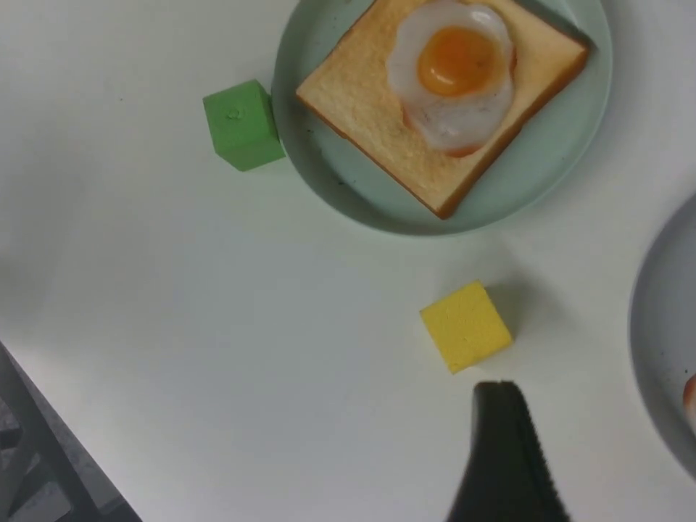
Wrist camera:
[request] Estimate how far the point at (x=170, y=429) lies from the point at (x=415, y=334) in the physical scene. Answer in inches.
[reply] 6.1 inches
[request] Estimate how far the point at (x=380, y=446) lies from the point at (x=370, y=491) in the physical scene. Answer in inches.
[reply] 1.0 inches
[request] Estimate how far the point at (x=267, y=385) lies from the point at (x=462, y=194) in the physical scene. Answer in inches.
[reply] 6.1 inches
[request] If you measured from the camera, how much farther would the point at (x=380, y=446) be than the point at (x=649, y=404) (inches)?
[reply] 1.9 inches
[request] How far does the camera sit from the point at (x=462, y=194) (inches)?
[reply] 14.1 inches
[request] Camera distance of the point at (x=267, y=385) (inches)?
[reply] 14.9 inches
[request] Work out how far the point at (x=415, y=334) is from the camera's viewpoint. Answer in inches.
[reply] 14.2 inches
